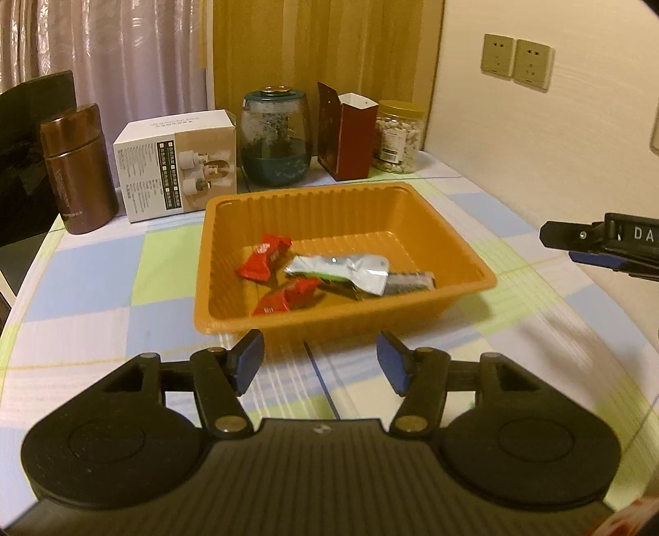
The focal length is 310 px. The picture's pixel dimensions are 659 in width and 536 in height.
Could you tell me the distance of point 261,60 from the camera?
0.479 metres

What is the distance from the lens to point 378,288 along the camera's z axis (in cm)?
30.4

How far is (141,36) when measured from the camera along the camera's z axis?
0.854 metres

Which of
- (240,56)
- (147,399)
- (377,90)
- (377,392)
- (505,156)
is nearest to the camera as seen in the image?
(147,399)

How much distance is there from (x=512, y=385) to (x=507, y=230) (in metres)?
0.481

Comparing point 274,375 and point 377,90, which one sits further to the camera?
point 377,90

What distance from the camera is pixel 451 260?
31.8 cm

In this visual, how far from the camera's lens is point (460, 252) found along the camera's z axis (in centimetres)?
30.5

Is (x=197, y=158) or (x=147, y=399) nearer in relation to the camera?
(x=147, y=399)

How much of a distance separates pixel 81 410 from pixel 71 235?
0.493m

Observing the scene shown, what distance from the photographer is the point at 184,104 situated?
1120 millimetres

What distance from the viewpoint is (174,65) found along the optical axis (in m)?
1.000

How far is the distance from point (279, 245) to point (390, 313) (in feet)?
0.493

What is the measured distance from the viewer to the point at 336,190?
1.280ft

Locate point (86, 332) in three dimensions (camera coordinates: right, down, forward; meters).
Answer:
(-0.254, 0.077, 0.256)

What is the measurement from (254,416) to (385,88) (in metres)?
0.663

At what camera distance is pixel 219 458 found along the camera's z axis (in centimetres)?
4.8

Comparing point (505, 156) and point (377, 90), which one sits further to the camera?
point (377, 90)

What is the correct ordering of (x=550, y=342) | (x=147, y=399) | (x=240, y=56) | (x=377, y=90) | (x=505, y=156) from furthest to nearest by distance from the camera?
(x=377, y=90) → (x=505, y=156) → (x=240, y=56) → (x=550, y=342) → (x=147, y=399)

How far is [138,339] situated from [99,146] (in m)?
0.314

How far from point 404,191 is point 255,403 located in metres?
0.320

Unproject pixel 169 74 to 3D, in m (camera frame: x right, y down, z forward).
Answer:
(-0.639, -0.786, 1.009)

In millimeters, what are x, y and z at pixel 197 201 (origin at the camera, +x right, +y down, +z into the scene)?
(-191, -93, 443)
